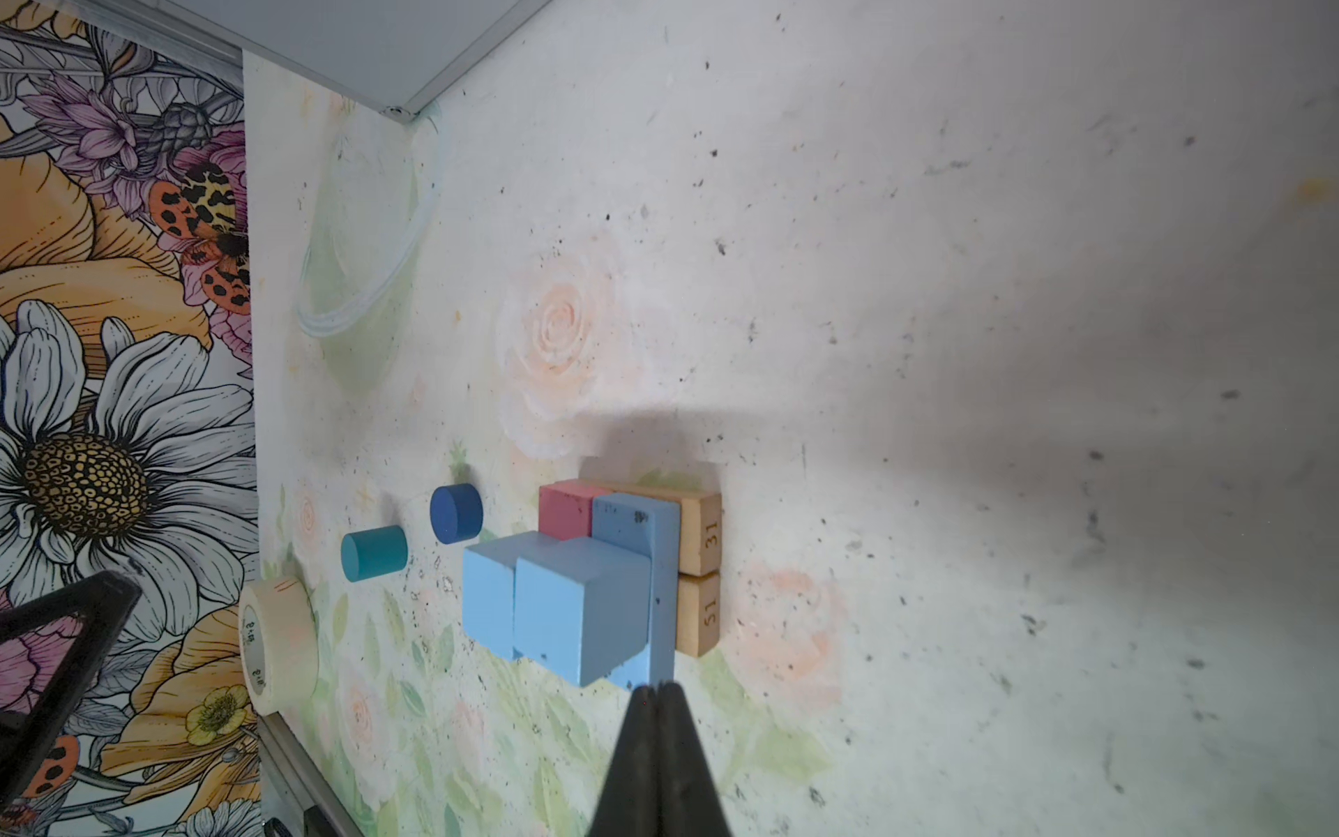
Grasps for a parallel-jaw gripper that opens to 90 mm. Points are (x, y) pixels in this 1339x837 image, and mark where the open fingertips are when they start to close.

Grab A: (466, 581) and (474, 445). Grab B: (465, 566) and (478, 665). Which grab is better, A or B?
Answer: A

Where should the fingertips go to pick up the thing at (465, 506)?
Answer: [[458, 463], [470, 561]]

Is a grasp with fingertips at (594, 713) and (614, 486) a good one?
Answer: Yes

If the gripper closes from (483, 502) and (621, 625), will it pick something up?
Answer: No

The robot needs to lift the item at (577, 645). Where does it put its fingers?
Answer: [[593, 478], [593, 711]]

